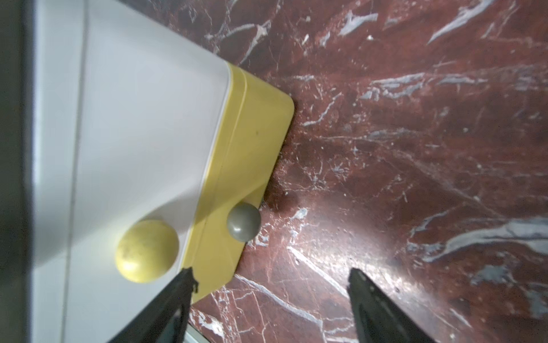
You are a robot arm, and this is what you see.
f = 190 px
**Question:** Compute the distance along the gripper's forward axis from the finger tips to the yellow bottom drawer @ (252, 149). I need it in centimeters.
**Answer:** Looking down the gripper's axis, the fingertips are behind the yellow bottom drawer @ (252, 149) by 7.3cm.

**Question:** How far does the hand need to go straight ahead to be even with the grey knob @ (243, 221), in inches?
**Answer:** Measured along the approach axis, the fingertips are short of the grey knob @ (243, 221) by 2.1in.

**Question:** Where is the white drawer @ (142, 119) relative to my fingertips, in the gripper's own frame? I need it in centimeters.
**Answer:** In the gripper frame, the offset from the fingertips to the white drawer @ (142, 119) is 5.6cm to the left, 6.8cm up and 2.1cm forward.

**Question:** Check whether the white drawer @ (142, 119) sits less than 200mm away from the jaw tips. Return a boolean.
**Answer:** true

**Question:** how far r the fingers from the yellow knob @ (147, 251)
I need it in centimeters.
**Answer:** The Euclidean distance from the gripper fingertips to the yellow knob @ (147, 251) is 6.0cm.

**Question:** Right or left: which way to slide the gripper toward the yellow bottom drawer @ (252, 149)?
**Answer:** In this image, the yellow bottom drawer @ (252, 149) sits on the gripper's left.

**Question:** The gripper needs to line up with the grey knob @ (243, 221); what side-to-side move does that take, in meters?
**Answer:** To line the gripper up with the grey knob @ (243, 221), it needs to move 0.021m to the left.

